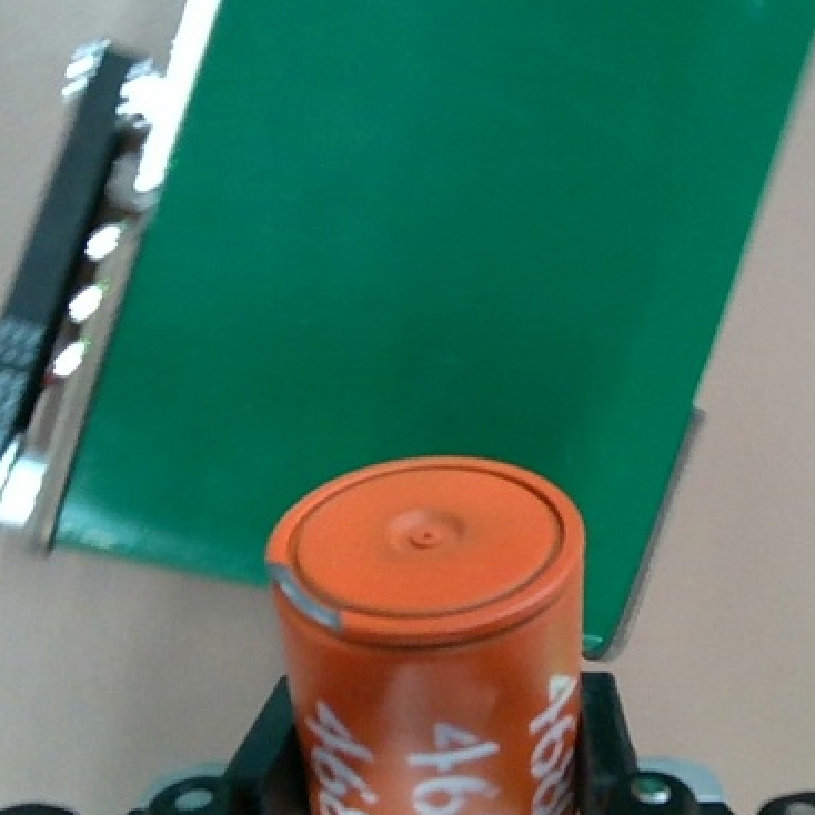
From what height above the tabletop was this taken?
Around 28.1 centimetres

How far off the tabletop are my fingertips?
Around 13.4 centimetres

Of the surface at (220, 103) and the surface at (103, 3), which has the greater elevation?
The surface at (220, 103)

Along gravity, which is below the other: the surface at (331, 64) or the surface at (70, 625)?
The surface at (70, 625)

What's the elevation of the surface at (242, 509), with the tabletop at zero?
Around 6.8 centimetres

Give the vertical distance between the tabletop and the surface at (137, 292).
Around 6.9 centimetres

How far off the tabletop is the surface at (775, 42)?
Around 7.3 centimetres

